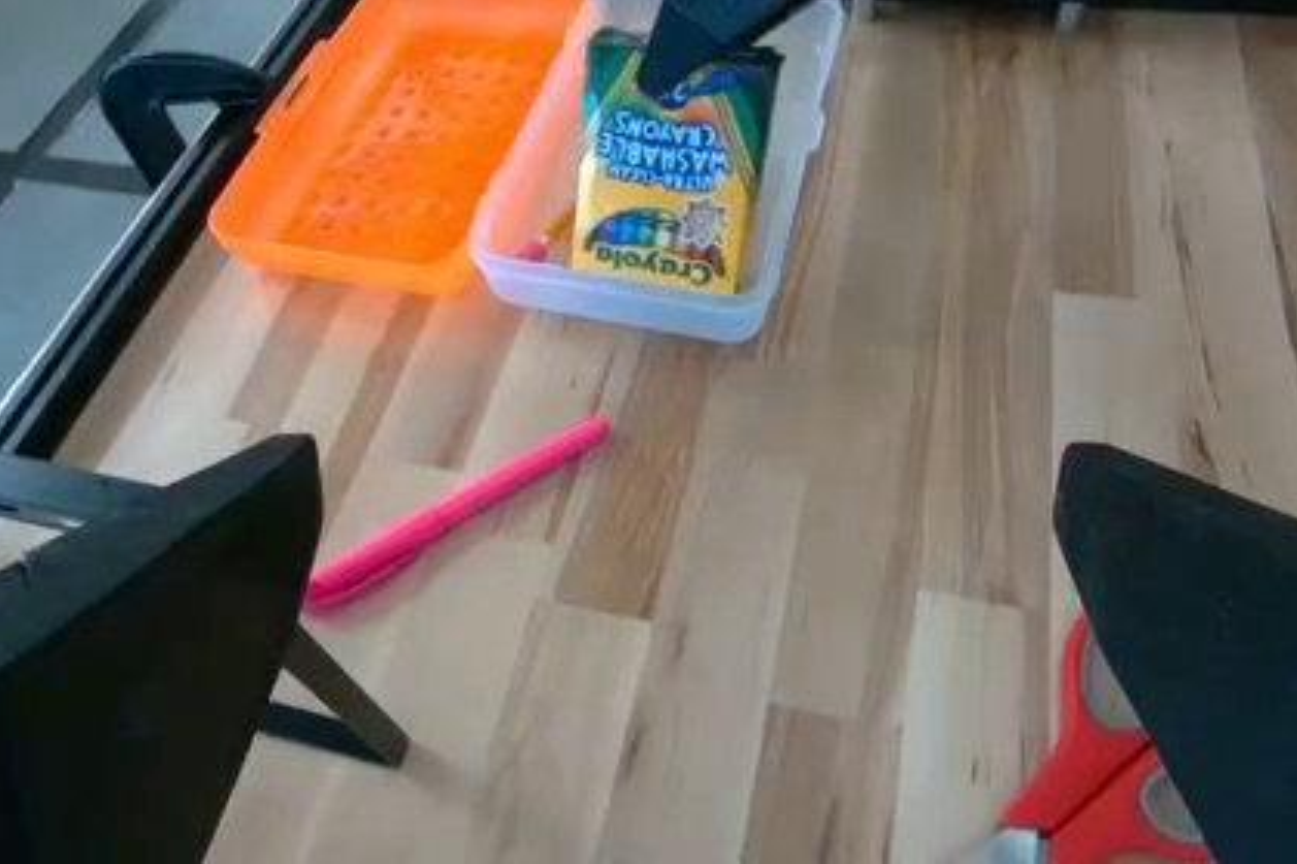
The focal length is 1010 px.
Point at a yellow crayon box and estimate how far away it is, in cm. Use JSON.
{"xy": [670, 162], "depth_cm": 41.8}
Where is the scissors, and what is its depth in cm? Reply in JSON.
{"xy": [1097, 806], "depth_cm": 29.2}
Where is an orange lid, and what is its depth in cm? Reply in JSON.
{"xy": [397, 116], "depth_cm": 55.0}
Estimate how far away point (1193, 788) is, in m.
0.09
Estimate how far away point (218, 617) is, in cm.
8.3
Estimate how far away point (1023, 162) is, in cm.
47.5
